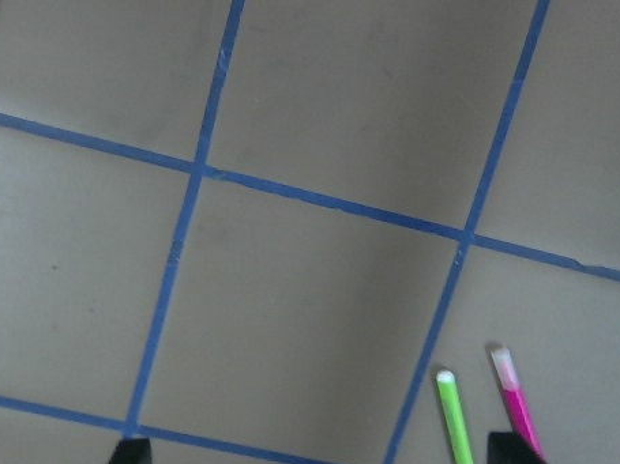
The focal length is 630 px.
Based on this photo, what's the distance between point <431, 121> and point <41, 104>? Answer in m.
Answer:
Straight line: 0.315 m.
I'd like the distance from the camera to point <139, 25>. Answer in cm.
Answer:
About 48.5 cm from the camera.
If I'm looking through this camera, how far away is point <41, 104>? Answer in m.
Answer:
Somewhere near 0.486 m.
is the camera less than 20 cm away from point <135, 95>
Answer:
No
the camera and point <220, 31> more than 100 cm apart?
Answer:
No
